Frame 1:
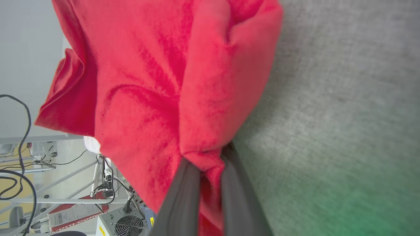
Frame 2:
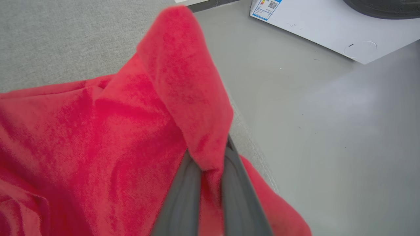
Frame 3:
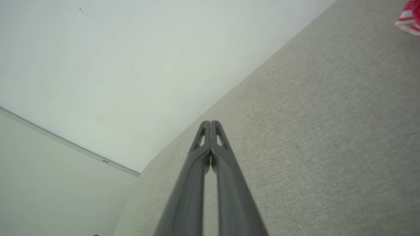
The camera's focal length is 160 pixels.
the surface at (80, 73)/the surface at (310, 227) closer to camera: surface at (310, 227)
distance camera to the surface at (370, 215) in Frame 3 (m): 0.122
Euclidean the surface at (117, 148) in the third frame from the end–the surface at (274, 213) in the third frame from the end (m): 0.119
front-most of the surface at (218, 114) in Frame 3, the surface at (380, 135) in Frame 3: surface at (380, 135) in Frame 3
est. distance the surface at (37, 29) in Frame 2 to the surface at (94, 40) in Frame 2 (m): 0.056
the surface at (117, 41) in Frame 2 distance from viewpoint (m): 0.171
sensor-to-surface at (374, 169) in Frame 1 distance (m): 0.056
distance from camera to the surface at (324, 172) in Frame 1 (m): 0.065
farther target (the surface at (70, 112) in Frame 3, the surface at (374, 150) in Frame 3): surface at (70, 112) in Frame 3
